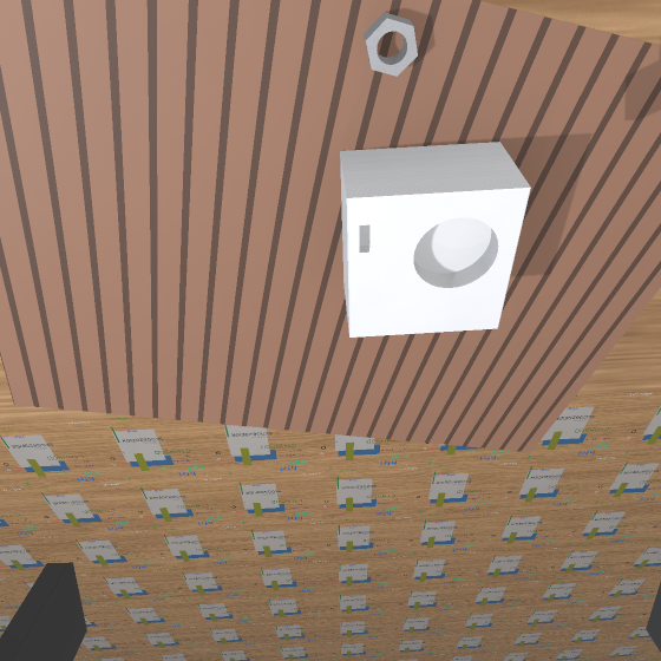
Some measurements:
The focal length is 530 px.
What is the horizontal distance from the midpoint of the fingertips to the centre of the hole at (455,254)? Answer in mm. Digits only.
64

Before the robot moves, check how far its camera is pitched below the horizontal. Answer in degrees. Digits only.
47

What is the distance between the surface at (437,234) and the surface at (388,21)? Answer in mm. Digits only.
89

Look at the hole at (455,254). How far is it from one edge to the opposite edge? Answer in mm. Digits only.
38

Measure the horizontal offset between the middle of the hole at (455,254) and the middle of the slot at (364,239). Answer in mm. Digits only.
43

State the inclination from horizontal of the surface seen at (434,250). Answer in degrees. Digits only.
0

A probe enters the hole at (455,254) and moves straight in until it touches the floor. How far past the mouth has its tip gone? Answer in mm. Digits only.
12

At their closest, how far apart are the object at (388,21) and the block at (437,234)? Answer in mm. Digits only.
35

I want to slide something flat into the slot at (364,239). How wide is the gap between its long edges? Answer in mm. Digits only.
5

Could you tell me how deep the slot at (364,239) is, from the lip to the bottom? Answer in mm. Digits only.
5

